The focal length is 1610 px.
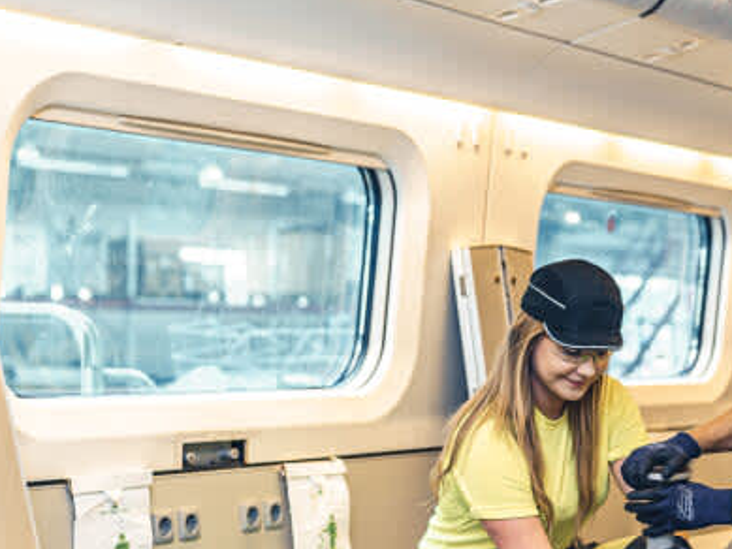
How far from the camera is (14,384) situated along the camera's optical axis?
4.81 meters

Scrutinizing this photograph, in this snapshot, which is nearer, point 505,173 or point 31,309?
point 31,309

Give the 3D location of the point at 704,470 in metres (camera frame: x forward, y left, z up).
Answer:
(7.67, -1.64, -0.95)

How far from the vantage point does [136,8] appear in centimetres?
444

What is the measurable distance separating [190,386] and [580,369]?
1613mm

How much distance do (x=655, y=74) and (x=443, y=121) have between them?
40.5 inches

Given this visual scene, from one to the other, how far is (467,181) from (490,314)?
0.51 metres

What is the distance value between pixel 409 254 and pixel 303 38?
118 cm

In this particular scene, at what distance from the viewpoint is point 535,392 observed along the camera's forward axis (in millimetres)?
4413

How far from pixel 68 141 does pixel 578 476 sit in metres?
1.81

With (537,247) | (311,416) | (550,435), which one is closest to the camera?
(550,435)

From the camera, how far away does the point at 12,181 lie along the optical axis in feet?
15.7

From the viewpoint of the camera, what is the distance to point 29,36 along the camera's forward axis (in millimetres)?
4407

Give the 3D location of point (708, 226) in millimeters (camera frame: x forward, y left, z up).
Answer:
(8179, -1760, 250)

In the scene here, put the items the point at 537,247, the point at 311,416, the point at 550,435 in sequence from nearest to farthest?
the point at 550,435 → the point at 311,416 → the point at 537,247

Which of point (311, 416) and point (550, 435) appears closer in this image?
point (550, 435)

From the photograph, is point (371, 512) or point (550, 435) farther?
point (371, 512)

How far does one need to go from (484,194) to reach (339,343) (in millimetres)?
793

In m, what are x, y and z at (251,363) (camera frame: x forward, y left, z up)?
(5.68, 0.40, -0.31)

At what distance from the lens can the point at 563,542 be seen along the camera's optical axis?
461 centimetres

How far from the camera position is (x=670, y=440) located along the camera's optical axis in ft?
13.2

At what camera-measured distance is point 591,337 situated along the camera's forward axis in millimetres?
4141

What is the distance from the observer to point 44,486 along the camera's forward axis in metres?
4.57
